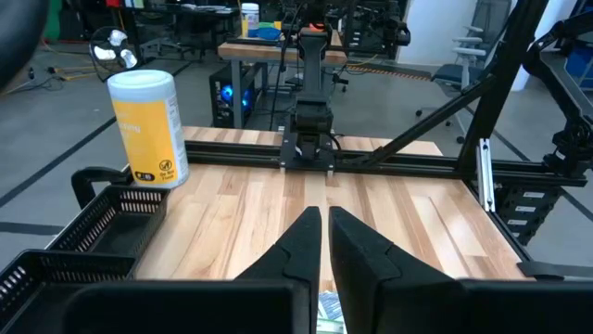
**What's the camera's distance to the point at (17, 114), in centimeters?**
About 270.4 cm

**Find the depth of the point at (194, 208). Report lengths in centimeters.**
About 56.5 cm

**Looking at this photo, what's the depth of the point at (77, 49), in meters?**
About 4.652 m

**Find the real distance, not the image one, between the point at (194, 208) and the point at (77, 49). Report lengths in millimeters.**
About 5587 mm

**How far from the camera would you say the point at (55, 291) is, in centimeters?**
About 40.3 cm

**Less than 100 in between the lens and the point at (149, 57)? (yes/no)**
No

